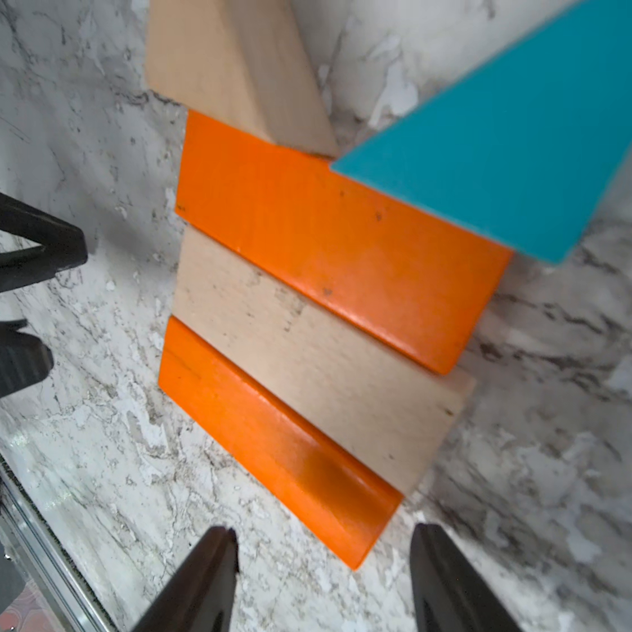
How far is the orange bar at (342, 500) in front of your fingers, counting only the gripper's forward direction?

0.3 inches.

